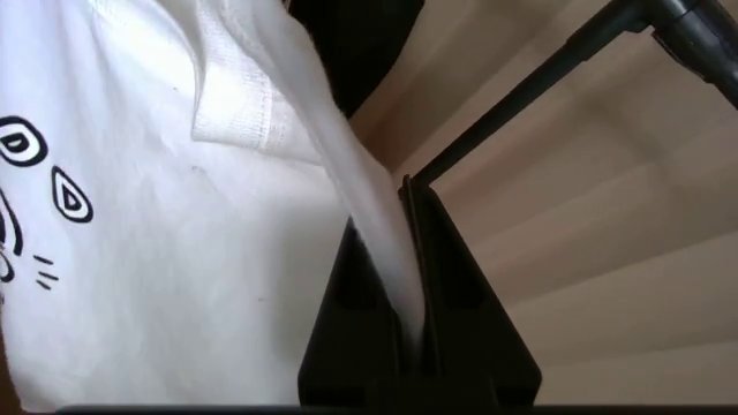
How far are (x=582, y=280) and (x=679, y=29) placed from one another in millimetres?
540

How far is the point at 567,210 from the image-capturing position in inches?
24.41

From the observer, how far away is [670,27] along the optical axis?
0.785ft

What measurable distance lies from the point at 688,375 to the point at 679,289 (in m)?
0.199

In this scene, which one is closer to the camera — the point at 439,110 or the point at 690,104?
the point at 690,104

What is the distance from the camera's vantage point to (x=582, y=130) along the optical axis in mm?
547

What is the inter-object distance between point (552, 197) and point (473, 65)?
256mm

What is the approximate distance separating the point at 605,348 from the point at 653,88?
0.514m

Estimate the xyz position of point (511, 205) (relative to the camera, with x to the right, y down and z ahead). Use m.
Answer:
(0.262, -0.007, 0.681)

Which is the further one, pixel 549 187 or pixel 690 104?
pixel 549 187

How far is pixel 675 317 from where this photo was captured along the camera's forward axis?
24.34 inches

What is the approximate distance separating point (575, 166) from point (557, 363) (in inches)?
19.24

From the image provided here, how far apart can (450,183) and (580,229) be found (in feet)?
0.795

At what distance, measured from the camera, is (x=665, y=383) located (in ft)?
2.289

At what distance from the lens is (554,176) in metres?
0.606

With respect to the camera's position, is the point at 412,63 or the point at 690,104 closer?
the point at 690,104

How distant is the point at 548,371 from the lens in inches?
33.59

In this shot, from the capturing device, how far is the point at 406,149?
75.2cm

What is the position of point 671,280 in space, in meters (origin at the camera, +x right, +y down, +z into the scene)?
(0.483, 0.114, 0.588)

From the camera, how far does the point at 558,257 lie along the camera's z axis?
67.9cm

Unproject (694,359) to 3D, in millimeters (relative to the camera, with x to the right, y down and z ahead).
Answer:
(565, 259, 639)
